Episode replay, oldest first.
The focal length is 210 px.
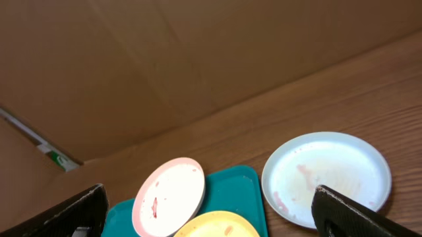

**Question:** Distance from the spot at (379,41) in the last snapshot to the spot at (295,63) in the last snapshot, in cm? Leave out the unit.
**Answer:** 20.7

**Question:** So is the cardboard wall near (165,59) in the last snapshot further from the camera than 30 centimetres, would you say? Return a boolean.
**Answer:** True

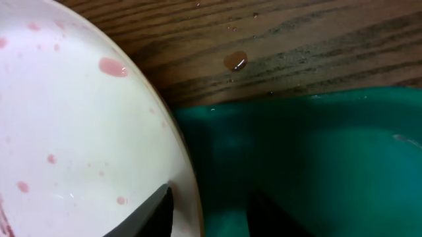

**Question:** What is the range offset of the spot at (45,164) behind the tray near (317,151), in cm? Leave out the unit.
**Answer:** 2.1

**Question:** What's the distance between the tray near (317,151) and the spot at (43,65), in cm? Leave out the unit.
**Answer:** 13.3

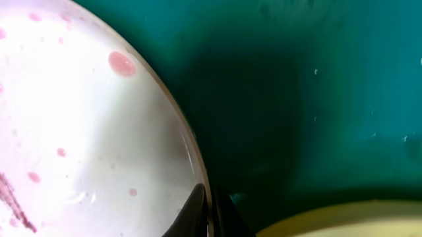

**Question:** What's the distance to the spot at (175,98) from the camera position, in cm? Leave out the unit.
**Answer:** 9.9

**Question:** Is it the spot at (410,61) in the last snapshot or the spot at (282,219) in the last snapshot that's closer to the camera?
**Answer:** spot at (410,61) in the last snapshot

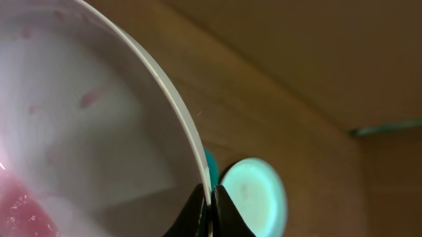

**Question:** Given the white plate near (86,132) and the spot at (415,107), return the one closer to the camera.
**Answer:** white plate near (86,132)

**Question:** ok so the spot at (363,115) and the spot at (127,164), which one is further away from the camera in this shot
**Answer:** spot at (363,115)

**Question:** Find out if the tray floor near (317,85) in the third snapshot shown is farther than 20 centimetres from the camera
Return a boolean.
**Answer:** False

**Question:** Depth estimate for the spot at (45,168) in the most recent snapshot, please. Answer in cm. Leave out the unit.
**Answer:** 13.6

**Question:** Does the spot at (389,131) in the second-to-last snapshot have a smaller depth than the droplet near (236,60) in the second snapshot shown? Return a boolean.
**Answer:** True

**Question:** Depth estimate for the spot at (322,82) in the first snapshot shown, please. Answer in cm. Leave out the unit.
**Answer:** 55.5

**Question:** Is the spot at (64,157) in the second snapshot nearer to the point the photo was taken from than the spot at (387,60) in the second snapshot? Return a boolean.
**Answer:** False

